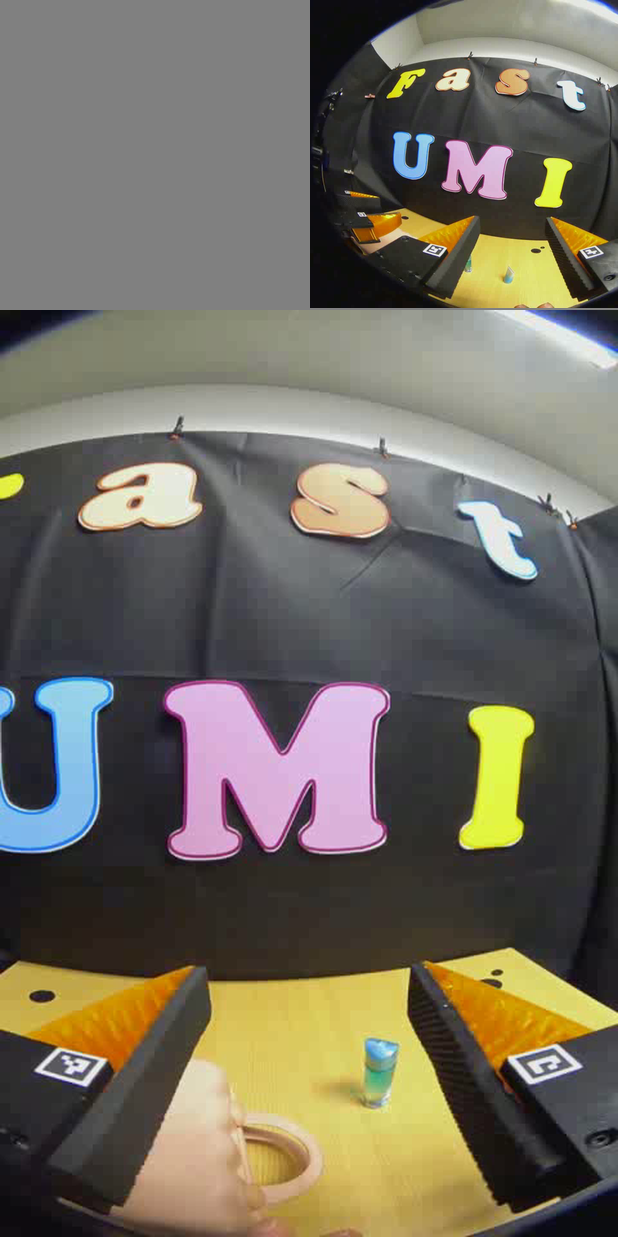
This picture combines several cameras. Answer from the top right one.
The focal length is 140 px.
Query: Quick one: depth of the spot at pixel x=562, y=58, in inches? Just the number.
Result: 26.0
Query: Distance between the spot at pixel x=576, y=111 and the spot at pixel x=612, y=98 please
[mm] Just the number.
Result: 435
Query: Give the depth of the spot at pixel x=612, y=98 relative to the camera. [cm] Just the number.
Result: 45.2
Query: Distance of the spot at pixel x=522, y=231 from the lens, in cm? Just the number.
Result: 61.5
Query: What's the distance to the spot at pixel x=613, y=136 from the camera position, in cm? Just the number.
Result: 44.0
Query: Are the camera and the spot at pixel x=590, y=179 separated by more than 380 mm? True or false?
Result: true
